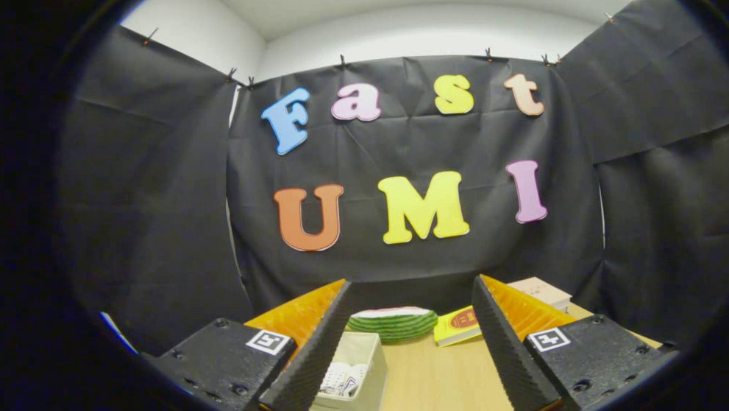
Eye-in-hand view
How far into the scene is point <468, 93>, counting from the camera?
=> ~34.5 inches.
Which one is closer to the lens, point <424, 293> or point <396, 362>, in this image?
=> Point <396, 362>.
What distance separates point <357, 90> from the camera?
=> ~38.6 inches.
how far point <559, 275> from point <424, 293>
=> ~24.4 inches.
